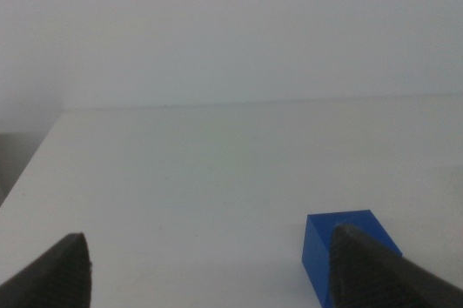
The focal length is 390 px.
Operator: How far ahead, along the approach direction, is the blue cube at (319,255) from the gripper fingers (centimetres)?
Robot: Still 14.8 centimeters.
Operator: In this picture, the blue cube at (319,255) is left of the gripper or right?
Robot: Right, as far as I can tell.
